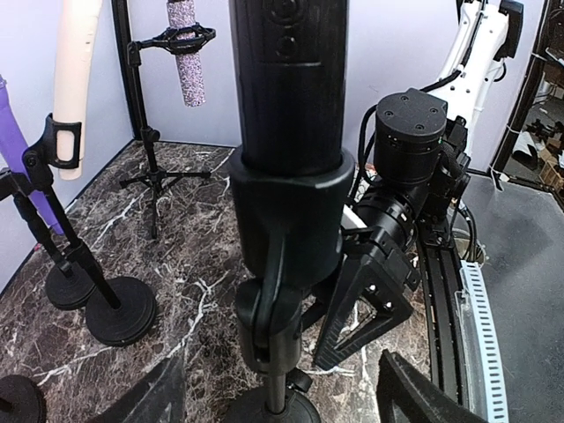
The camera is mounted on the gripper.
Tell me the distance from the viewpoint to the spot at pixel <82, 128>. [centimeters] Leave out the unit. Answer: 22.0
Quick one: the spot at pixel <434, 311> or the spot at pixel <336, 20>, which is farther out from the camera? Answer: spot at pixel <434, 311>
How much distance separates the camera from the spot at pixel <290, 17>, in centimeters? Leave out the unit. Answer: 6.1
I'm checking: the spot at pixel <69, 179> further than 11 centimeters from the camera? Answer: yes
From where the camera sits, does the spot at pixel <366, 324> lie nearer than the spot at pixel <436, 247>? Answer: yes
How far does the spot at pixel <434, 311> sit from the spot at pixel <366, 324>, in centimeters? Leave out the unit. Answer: 28.3
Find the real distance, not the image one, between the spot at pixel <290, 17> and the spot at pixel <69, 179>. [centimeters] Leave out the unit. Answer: 26.4
